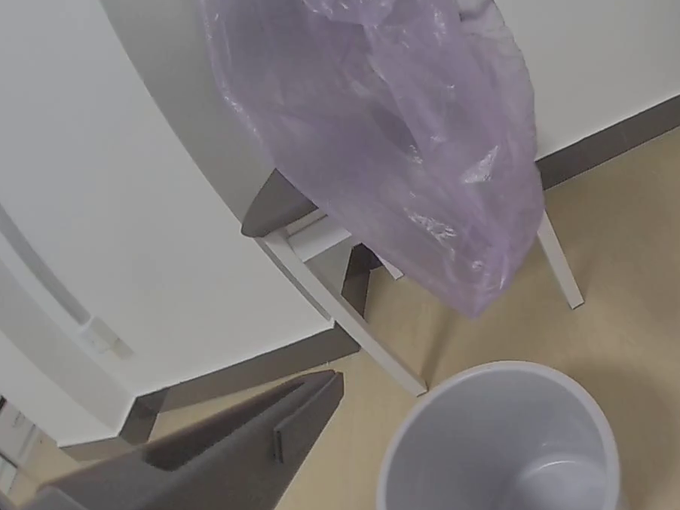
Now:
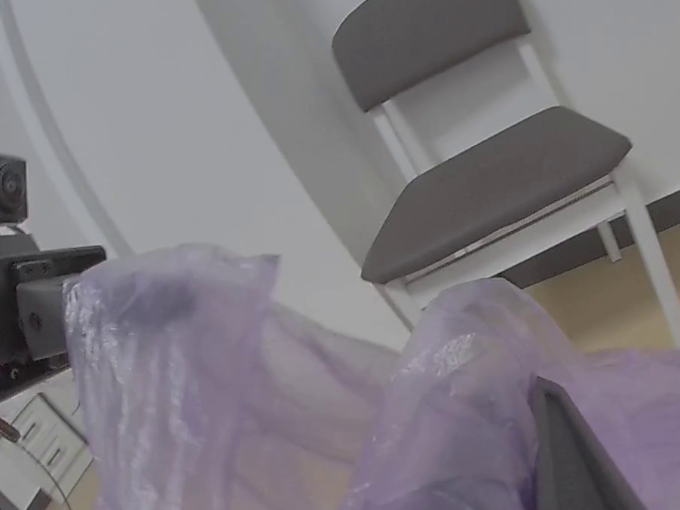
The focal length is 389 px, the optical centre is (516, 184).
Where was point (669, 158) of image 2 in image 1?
[556, 114]
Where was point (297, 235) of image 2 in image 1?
[181, 201]
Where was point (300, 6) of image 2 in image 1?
out of view
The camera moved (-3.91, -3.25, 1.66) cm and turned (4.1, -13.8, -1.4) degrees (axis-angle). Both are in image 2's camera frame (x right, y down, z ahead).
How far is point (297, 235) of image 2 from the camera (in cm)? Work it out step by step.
Same point in image 1: (181, 201)
Lens distortion: too large to triangulate
Estimated depth ≈ 67.6 cm
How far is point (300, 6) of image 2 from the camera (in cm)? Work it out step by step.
Same point in image 1: out of view, so can't triangulate
Estimated depth ≈ 76.9 cm
